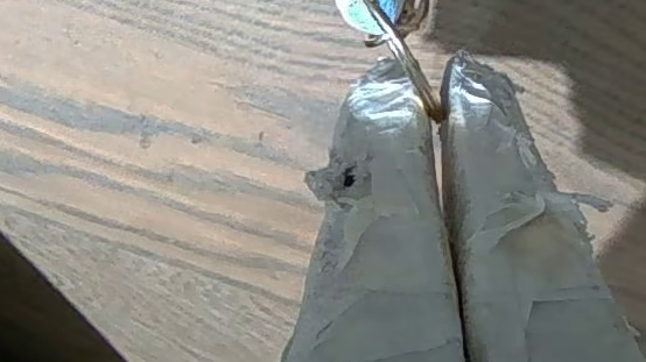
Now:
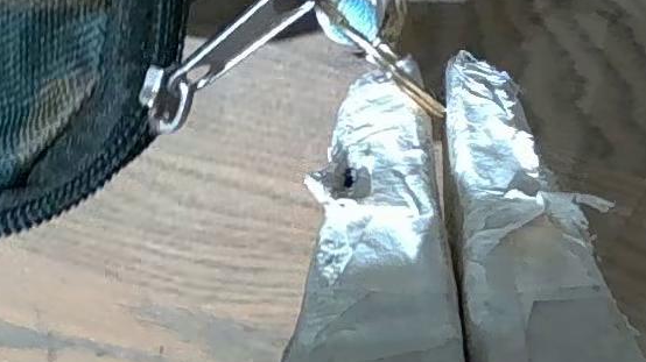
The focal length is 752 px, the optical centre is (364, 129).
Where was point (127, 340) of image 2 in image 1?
[225, 124]
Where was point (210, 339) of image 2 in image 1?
[314, 124]
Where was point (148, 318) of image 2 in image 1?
[248, 99]
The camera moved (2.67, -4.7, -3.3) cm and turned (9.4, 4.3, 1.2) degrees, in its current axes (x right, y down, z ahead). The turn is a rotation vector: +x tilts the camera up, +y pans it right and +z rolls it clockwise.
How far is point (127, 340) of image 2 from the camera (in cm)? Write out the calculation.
Match in image 1: (225, 124)
Lens distortion: small
Corrected for the turn = (225, 124) rotated by (-9.4, -4.3, -1.2) degrees = (165, 253)
Disparity in y = 253 - 340 = -87 px
Pixels from centre = 253 - 129 = 124 px
Depth = (focal length * move down - pixels from centre * move ahead) / disparity = (752 * (-4.7) - 124 * (-3.3)) / (-87) = (-3534.4 - (-409.2)) / (-87) = -3125.2 / (-87) = 35.9 cm
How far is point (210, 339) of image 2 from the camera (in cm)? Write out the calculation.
Match in image 1: (314, 124)
Lens distortion: small
Corrected for the turn = (314, 124) rotated by (-9.4, -4.3, -1.2) degrees = (257, 251)
Disparity in y = 251 - 339 = -88 px
Pixels from centre = 251 - 129 = 122 px
Depth = (focal length * move down - pixels from centre * move ahead) / disparity = (752 * (-4.7) - 122 * (-3.3)) / (-88) = (-3534.4 - (-402.6)) / (-88) = -3131.8 / (-88) = 35.6 cm
